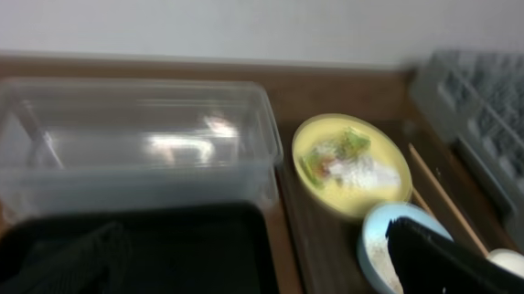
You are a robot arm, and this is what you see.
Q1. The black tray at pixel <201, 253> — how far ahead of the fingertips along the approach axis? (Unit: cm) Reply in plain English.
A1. The forward distance from the fingertips along the approach axis to the black tray at pixel <201, 253> is 17.8 cm.

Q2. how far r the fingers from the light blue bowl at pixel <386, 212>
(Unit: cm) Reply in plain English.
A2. Distance from the claw tips to the light blue bowl at pixel <386, 212> is estimated at 33.7 cm.

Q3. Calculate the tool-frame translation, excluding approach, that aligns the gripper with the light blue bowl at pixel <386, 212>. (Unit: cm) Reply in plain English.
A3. To center the light blue bowl at pixel <386, 212> on the tool axis, the gripper moves 16.7 cm to the right and 18.9 cm down.

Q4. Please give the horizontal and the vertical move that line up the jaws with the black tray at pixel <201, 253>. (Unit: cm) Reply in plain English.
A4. The alignment correction needed for the black tray at pixel <201, 253> in the gripper frame is 6.3 cm to the left and 21.1 cm down.

